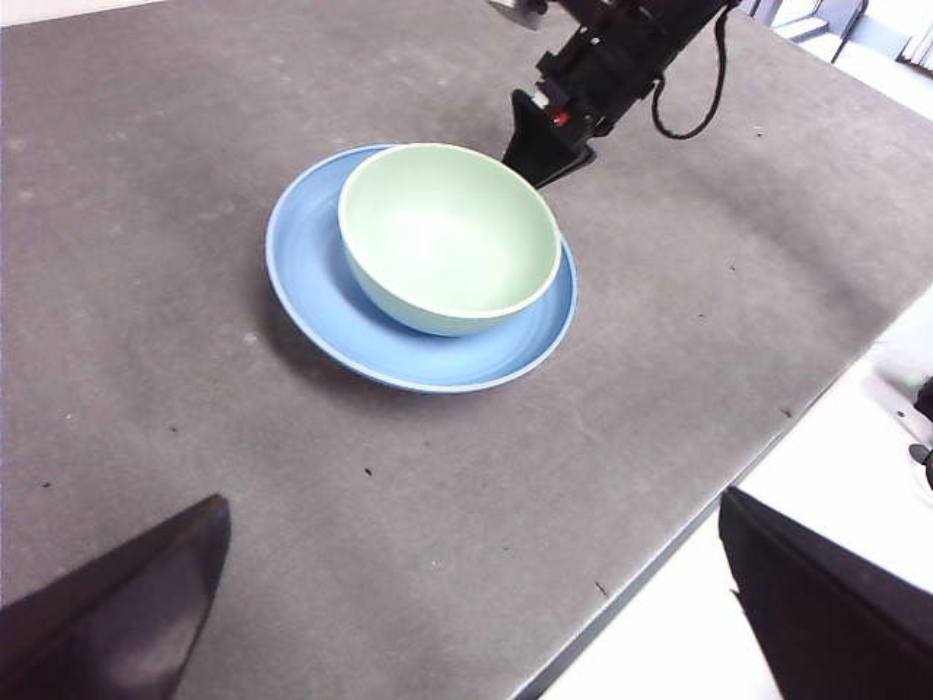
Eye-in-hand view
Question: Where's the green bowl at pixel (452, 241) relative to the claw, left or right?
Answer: Left.

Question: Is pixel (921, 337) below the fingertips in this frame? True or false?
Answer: False.

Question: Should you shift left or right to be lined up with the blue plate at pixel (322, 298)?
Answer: Left.

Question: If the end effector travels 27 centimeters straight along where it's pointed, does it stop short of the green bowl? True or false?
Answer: True.

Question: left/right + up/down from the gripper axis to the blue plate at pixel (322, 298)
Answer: Left by 10.4 centimeters, then down by 5.0 centimeters.

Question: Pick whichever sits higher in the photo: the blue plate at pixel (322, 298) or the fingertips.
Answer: The blue plate at pixel (322, 298).

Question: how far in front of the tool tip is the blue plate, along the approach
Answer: Approx. 31.9 centimeters.

